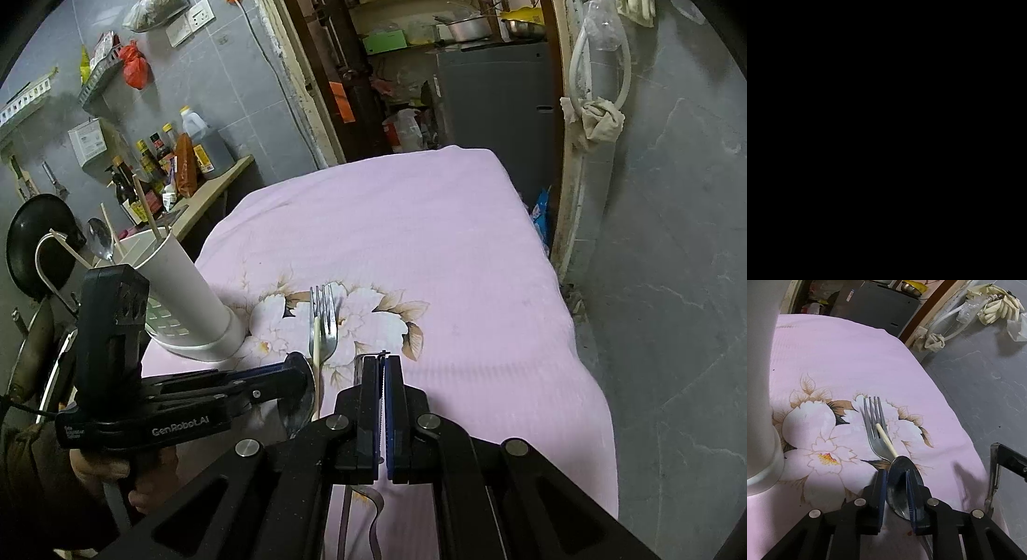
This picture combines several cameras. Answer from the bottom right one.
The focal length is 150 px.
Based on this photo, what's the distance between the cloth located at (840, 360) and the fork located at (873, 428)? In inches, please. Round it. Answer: 5 inches
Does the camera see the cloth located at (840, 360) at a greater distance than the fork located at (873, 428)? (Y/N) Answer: Y
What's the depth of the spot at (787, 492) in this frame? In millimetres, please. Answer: 83 millimetres
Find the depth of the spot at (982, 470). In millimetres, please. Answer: 221 millimetres
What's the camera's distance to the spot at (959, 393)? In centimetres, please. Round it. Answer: 70 centimetres
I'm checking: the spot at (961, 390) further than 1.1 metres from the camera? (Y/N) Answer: N
